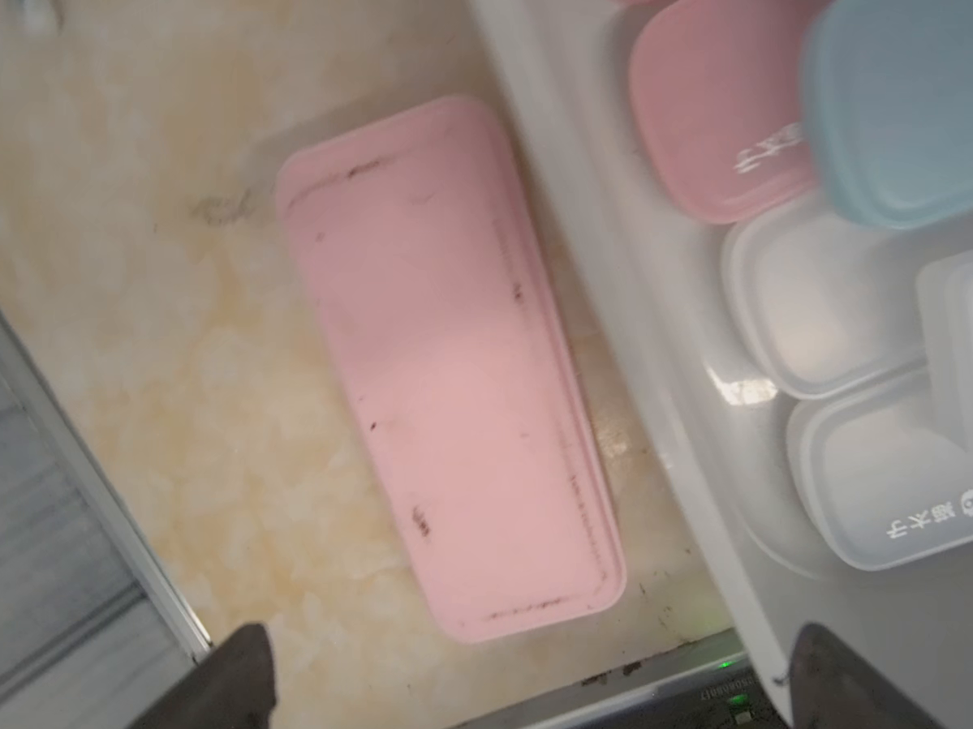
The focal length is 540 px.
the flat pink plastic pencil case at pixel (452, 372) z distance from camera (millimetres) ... 211
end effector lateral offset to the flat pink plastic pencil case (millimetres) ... 24 left
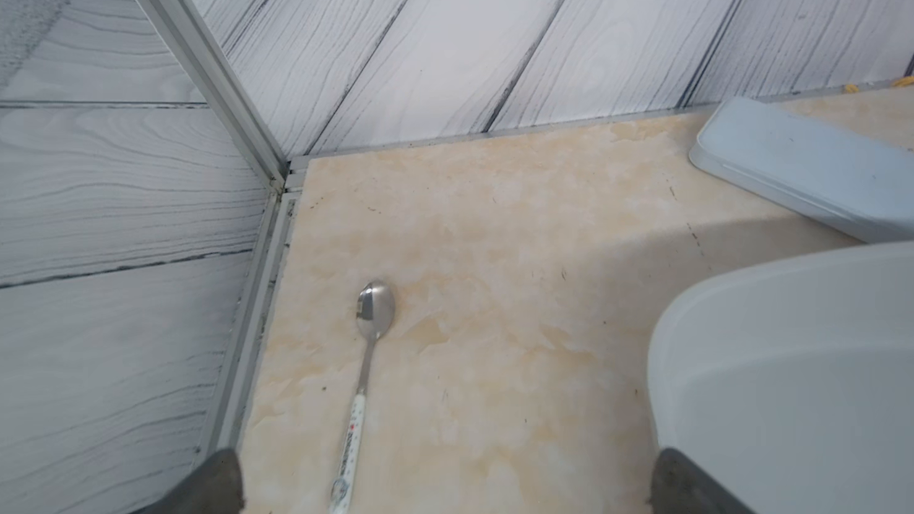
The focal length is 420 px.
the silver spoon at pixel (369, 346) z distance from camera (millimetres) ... 355
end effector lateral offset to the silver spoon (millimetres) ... 54 left
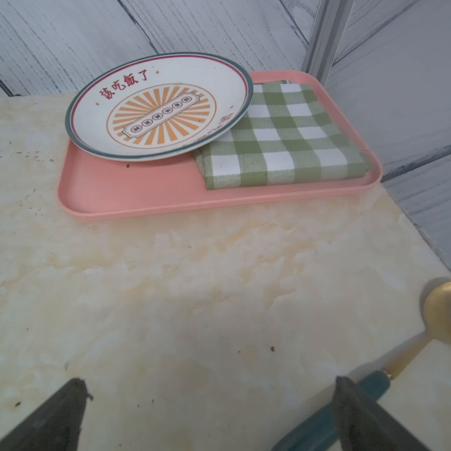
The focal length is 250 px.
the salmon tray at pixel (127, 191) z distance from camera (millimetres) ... 233
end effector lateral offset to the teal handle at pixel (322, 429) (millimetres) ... 60 right
